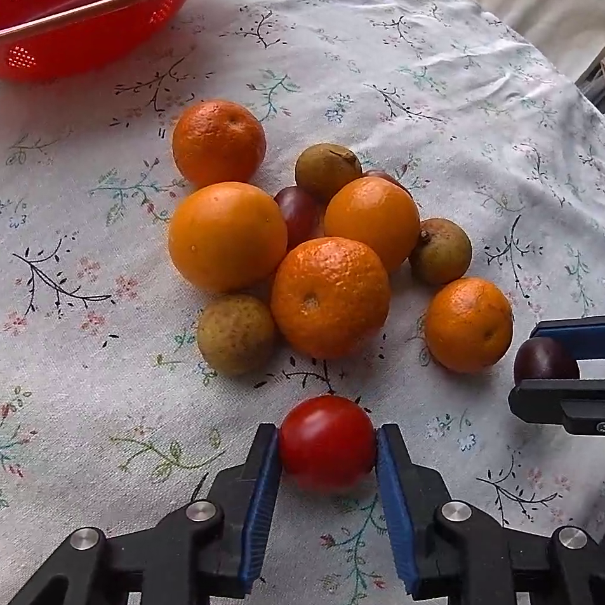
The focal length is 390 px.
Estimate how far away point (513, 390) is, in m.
0.136
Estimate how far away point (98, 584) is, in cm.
5.4
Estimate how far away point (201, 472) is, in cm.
11.8
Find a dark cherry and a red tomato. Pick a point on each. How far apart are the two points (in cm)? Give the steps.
Dark cherry: pixel (541, 359), depth ≈ 13.5 cm
Red tomato: pixel (326, 436), depth ≈ 10.7 cm
Offset in the image plane ≈ 8.5 cm
Depth offset = 13.5 - 10.7 = 2.8 cm
Total distance = √(offset in the image plane² + depth offset²) = √(8.5² + 2.8²) = 8.9 cm
